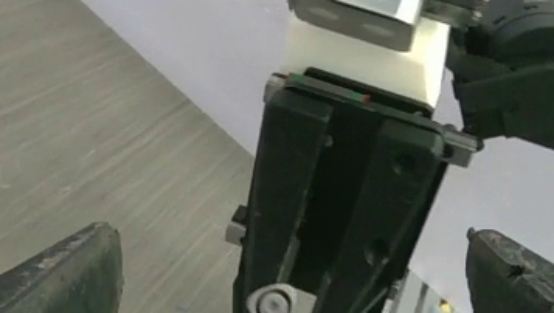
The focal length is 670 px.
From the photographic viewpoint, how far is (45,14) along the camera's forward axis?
2.312ft

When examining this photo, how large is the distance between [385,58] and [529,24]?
0.088m

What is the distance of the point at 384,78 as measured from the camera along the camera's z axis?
9.31 inches

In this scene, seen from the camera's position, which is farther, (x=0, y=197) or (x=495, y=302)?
(x=0, y=197)

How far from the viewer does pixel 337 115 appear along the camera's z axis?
0.236 metres

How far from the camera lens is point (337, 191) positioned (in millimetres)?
247

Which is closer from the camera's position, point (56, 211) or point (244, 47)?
point (56, 211)

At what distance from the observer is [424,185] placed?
225 millimetres

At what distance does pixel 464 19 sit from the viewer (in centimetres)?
21.4

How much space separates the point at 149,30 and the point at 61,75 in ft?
0.500

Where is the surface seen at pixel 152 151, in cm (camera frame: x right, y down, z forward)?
(-12.0, -0.5, 65.6)

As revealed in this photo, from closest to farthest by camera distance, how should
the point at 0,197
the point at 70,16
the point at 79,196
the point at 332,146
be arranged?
the point at 332,146, the point at 0,197, the point at 79,196, the point at 70,16

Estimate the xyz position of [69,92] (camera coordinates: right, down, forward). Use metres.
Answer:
(-0.196, -0.061, 0.641)

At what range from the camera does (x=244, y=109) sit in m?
0.768

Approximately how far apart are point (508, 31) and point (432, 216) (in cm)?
48.7

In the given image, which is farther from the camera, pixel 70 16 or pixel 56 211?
pixel 70 16

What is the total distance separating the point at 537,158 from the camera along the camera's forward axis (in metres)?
0.686

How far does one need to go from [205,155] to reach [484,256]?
1.923ft

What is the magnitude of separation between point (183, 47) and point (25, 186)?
294mm

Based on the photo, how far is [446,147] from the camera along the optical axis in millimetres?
238

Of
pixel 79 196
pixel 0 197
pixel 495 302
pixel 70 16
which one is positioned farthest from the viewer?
pixel 70 16

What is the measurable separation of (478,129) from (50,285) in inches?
9.29

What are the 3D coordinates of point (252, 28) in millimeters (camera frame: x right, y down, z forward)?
(-26, -139, 732)
